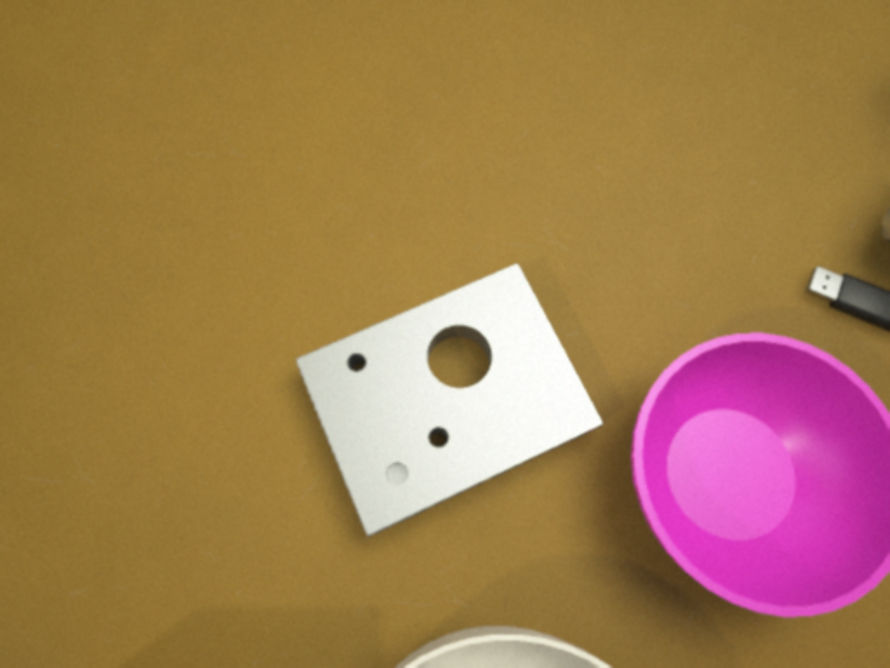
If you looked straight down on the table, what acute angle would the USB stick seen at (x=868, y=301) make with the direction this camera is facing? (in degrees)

66°

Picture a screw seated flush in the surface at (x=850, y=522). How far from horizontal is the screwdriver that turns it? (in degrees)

31°

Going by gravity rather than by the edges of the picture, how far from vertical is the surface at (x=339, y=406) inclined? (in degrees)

90°

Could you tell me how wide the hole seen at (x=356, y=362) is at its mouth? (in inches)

0.3 inches

